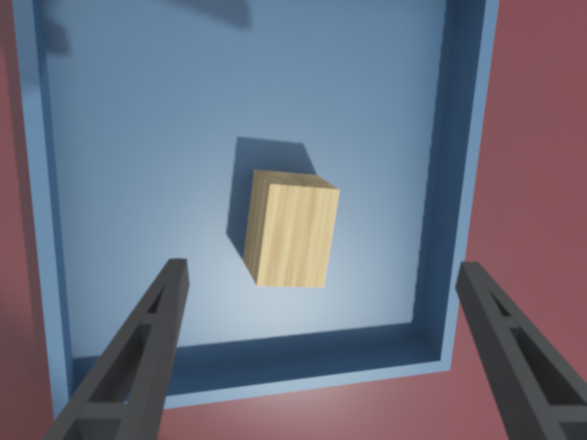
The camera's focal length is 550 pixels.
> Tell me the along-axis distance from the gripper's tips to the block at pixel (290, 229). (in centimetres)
about 7.5cm
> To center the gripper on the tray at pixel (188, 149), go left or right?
left
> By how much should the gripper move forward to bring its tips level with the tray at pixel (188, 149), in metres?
about 0.100m
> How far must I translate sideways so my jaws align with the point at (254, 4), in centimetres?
2.2cm to the left
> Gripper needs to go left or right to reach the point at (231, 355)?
left
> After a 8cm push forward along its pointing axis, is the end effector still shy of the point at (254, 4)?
yes
